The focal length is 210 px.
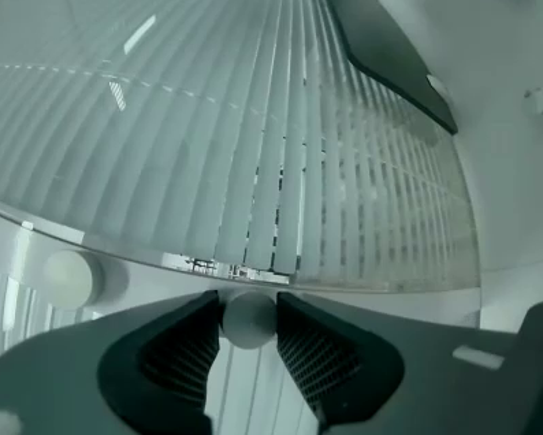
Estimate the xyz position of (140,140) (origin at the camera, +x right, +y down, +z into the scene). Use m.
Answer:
(-0.100, -0.058, 0.133)

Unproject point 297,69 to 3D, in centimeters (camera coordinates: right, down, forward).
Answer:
(3.5, -17.6, 21.1)

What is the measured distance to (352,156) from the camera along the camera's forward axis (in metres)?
0.20

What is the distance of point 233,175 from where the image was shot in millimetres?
152

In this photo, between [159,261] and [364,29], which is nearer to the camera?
[159,261]

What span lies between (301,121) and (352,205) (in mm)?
95

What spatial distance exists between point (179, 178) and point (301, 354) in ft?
0.43

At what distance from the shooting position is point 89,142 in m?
0.12

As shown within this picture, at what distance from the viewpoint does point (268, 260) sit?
144 mm

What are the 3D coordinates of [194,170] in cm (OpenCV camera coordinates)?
(-5.6, -3.4, 14.3)

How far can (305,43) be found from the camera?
233 millimetres

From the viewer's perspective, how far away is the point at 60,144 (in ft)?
0.35

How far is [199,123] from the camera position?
153 millimetres

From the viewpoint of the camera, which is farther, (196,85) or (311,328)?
(196,85)

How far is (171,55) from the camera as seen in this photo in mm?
158

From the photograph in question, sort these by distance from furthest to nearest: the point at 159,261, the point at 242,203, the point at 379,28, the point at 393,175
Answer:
the point at 379,28
the point at 393,175
the point at 242,203
the point at 159,261

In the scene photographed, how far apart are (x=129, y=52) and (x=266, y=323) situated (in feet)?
0.89

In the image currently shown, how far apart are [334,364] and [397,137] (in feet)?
0.89

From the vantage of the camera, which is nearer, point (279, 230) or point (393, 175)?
point (279, 230)

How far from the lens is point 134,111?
13.5cm

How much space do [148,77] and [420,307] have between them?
332mm

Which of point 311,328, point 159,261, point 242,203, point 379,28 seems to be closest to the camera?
point 311,328

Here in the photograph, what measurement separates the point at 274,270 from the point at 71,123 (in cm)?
20.0
